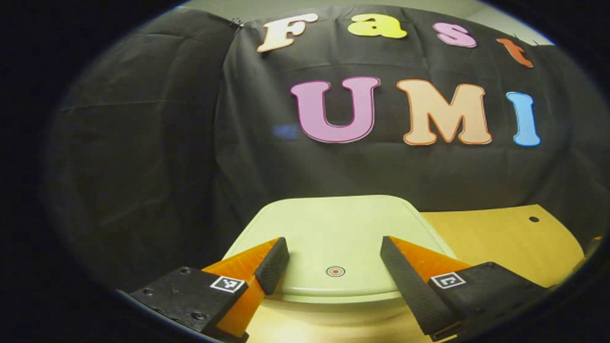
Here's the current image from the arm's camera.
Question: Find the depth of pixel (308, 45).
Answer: The distance from the camera to pixel (308, 45) is 0.601 meters.

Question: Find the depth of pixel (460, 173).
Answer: The distance from the camera to pixel (460, 173) is 0.528 meters.

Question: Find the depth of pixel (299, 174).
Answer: The distance from the camera to pixel (299, 174) is 0.799 meters.

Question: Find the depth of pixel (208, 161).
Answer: The distance from the camera to pixel (208, 161) is 0.728 meters.

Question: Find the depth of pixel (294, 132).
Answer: The distance from the camera to pixel (294, 132) is 0.724 meters.

